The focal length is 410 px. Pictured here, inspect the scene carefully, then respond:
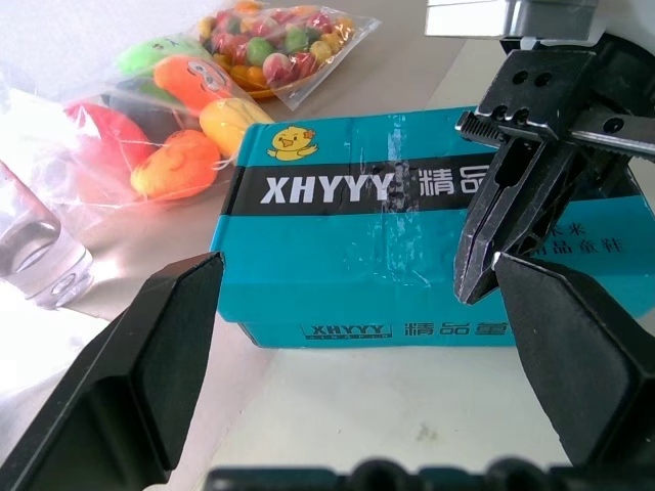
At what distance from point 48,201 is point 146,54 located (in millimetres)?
160

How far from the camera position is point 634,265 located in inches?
6.56

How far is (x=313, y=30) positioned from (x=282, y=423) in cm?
41.2

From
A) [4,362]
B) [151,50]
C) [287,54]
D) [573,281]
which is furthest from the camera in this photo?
[287,54]

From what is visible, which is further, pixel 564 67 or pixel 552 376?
pixel 564 67

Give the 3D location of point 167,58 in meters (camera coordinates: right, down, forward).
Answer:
(-0.146, -0.172, 0.363)

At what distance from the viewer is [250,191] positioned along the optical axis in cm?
23.2

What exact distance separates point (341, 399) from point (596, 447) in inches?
7.37

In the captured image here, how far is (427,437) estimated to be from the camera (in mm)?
220

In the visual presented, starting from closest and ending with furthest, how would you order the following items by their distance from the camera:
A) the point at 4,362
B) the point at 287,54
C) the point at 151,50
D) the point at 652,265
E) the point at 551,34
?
the point at 551,34 → the point at 652,265 → the point at 4,362 → the point at 151,50 → the point at 287,54

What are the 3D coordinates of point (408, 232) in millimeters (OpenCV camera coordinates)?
(40, -7, 197)

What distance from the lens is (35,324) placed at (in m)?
0.317

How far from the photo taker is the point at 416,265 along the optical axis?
7.29 inches

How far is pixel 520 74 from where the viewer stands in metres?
0.144

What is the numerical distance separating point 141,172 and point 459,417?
0.308m

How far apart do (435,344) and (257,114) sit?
26.0 centimetres

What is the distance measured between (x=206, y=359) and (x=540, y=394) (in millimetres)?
72

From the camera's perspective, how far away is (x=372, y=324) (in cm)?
22.3

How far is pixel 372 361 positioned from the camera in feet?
0.821

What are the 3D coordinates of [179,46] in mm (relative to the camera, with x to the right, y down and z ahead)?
(-142, -193, 383)

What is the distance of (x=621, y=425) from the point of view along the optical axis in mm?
62

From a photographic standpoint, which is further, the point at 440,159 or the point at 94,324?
the point at 94,324

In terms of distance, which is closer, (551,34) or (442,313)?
(551,34)
